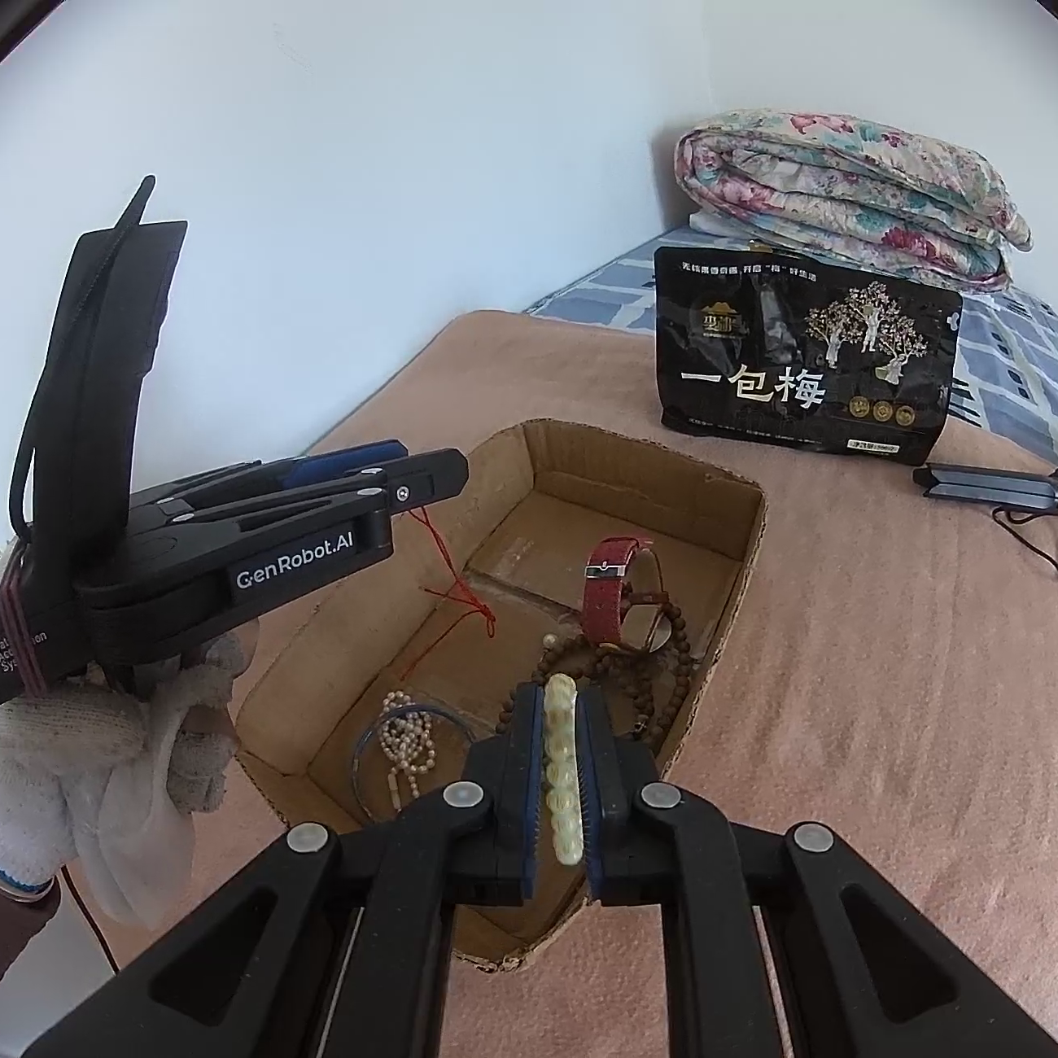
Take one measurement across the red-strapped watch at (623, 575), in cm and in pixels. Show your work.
Real span ≈ 5.0 cm
Edge pixels: (618, 645), (626, 536)
Apparent span = √((626 − 618)² + (645 − 536)²) = 109 px
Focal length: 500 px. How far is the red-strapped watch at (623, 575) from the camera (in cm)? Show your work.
Distance from the camera = focal length × real span / apparent span = 500 × 5.0 / 109 = 22.9 cm
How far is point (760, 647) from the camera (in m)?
0.26
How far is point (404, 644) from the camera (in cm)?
28.4
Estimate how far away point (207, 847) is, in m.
0.21
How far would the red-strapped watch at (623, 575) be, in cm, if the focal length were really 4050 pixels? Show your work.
Distance from the camera = focal length × real span / apparent span = 4050 × 5.0 / 109 = 185.8 cm
